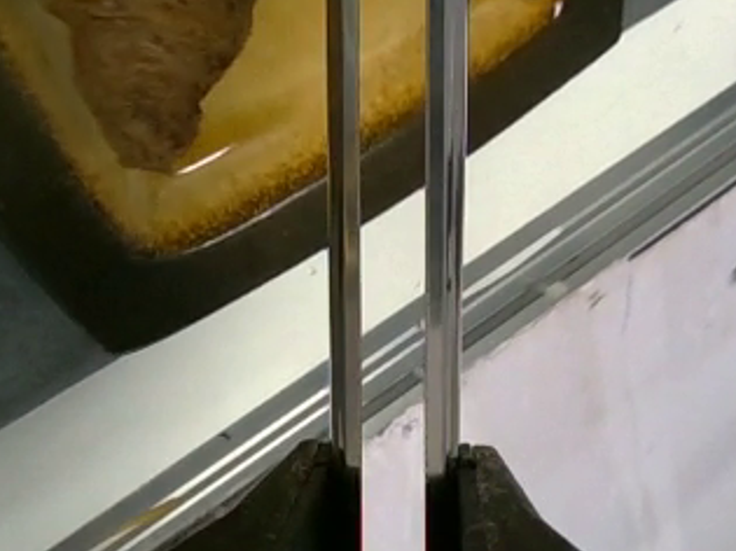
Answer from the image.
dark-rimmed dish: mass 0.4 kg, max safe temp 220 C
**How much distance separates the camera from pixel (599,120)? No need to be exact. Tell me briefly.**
Maybe 35 cm.

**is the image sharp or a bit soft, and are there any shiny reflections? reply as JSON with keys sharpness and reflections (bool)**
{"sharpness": "a bit soft", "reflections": true}

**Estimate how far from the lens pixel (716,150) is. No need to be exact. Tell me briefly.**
Depth: 40 cm.

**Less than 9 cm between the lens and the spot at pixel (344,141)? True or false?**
false

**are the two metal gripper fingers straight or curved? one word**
Straight

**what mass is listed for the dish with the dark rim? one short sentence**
The dish's mass is listed as 0.4 kg.

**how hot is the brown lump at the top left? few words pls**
Can't tell from a photo

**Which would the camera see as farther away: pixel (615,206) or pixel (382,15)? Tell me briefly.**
Pixel (615,206), I'd say.

